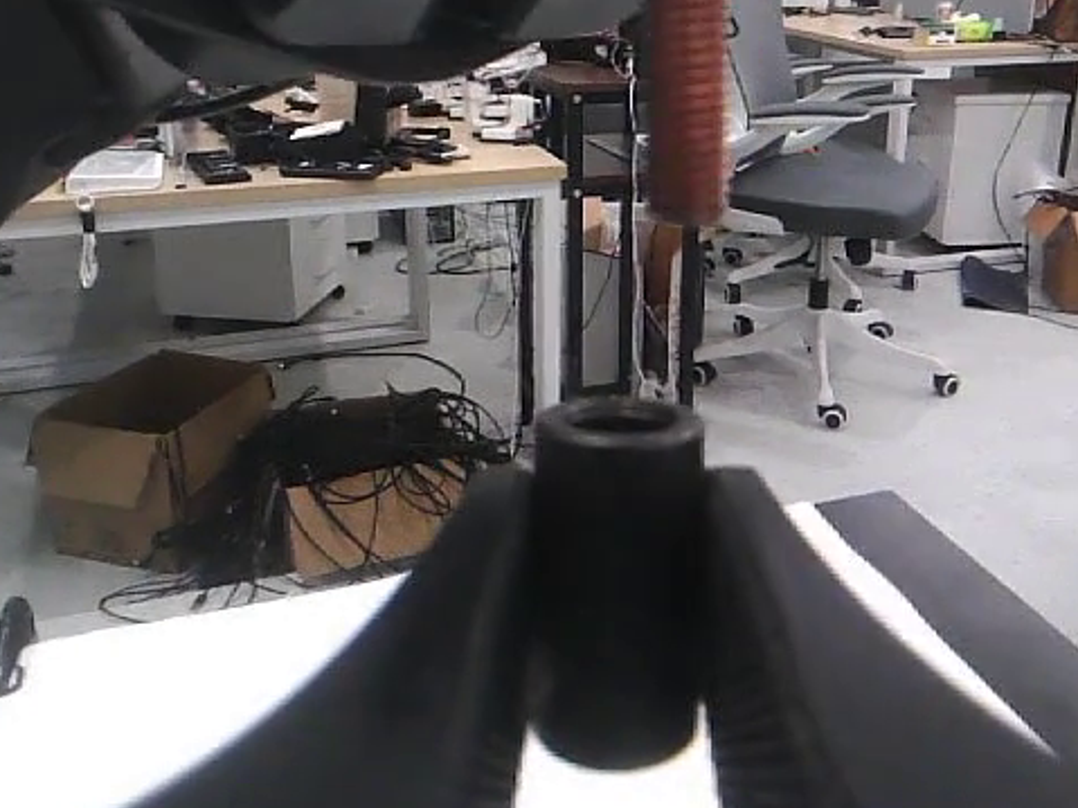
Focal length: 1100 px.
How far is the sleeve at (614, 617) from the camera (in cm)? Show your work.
Real span ≈ 3.5 cm
Edges: (608, 771), (624, 397)
Apparent span = √((624 - 608)² + (771 - 397)²) = 374 px
Depth = focal length · real span / apparent span = 1100 · 3.5 / 374 = 10.3 cm
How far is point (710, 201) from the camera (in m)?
0.114
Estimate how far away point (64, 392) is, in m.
2.594
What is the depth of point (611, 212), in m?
2.485
